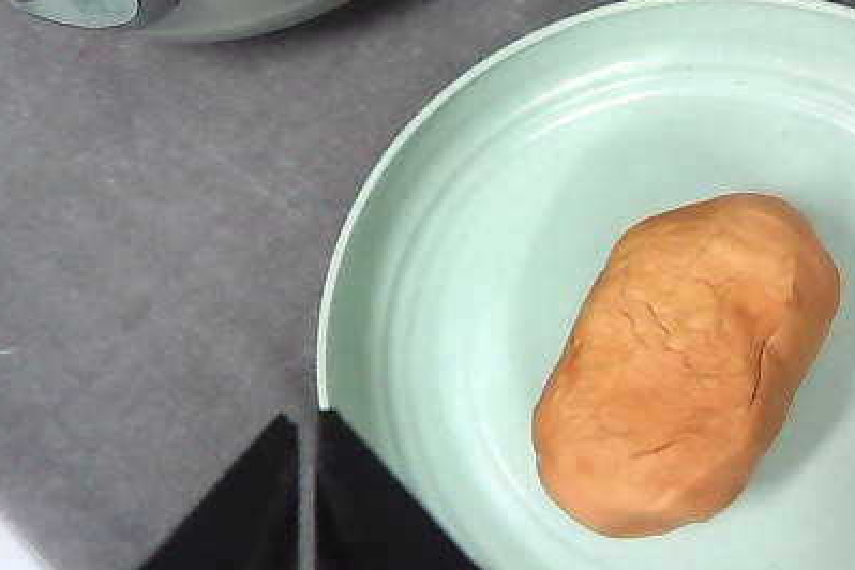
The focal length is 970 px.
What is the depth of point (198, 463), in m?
0.32
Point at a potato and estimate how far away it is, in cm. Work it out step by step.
Pixel: (706, 313)
Edges: (599, 529), (766, 196)
Size in pixels = sqrt((766 - 599)^2 + (529 - 196)^2) = 373 px
Physical size ≈ 8.9 cm
Distance = focal length * physical size / size in pixels = 970 * 8.9 / 373 = 23.1 cm
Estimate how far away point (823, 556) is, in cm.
24.5
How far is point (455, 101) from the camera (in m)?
0.29
